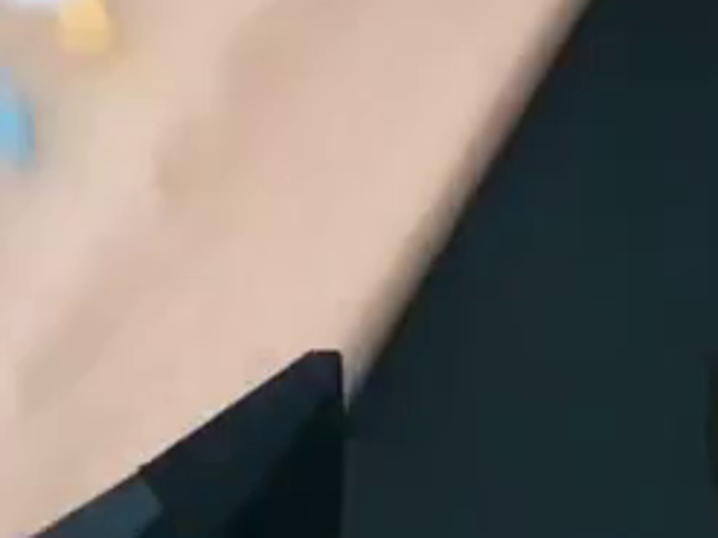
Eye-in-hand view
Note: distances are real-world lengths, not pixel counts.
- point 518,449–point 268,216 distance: 13.8 cm.
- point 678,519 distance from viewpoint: 37.8 cm.
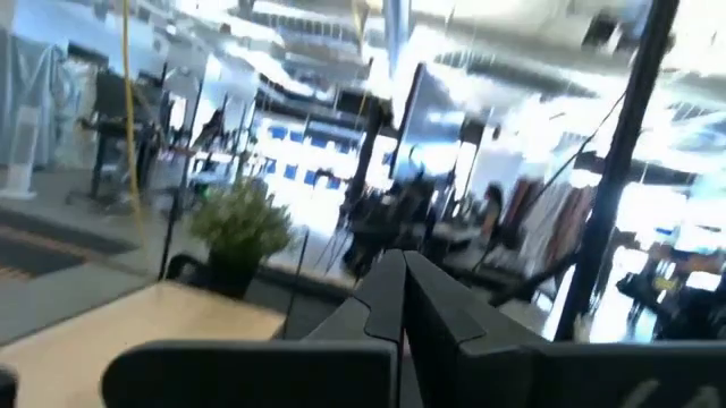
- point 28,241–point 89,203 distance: 128.0 cm.
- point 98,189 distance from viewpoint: 398.6 cm.
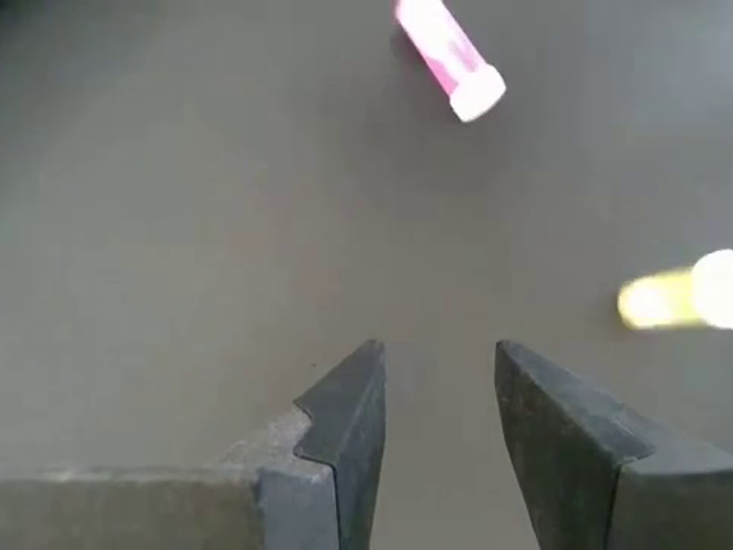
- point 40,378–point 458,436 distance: 18.5 cm.
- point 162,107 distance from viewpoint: 23.9 cm.
